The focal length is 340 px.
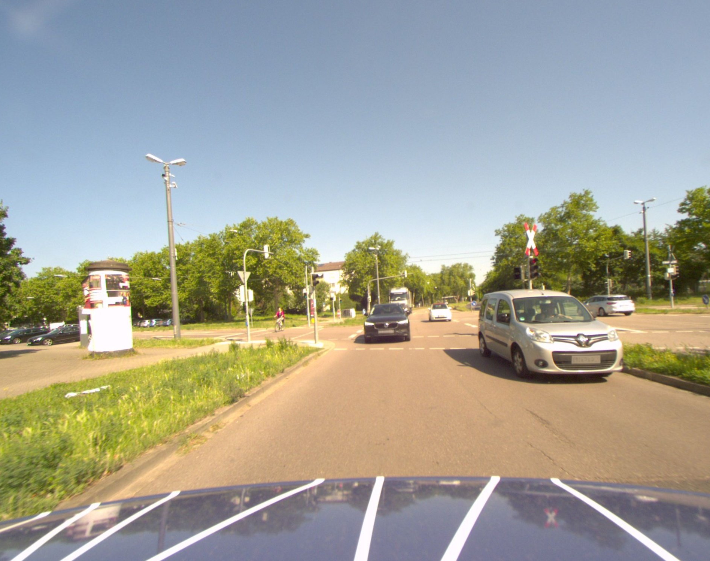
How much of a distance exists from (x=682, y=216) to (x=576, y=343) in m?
47.8

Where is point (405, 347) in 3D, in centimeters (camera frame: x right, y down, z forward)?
(189, 247, 1214)

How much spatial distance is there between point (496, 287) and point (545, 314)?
2467 inches

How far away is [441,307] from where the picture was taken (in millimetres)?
27549

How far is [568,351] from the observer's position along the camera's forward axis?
635cm

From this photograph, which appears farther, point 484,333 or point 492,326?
point 484,333

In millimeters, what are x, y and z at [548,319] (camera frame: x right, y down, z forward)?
(4965, 986, 8262)

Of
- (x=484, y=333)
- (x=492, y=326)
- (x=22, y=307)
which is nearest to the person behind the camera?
(x=492, y=326)

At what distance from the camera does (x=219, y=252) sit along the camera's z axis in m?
57.6

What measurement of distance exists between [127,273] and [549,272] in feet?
198

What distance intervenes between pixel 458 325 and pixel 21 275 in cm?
2458

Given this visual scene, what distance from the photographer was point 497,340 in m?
7.51

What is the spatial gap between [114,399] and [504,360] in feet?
24.9

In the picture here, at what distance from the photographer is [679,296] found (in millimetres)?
36097

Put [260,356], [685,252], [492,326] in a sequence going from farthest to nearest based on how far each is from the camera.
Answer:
[685,252], [260,356], [492,326]

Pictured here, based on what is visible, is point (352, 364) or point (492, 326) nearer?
point (492, 326)

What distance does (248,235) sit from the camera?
53.3 m

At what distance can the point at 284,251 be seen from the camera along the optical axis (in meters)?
52.5

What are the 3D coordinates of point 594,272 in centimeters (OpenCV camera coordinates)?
(3503, -107, 4720)

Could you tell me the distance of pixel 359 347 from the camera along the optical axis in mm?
13661

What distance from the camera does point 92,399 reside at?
690 centimetres

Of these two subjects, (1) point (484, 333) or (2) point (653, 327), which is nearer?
(1) point (484, 333)

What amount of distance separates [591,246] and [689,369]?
42.1 meters
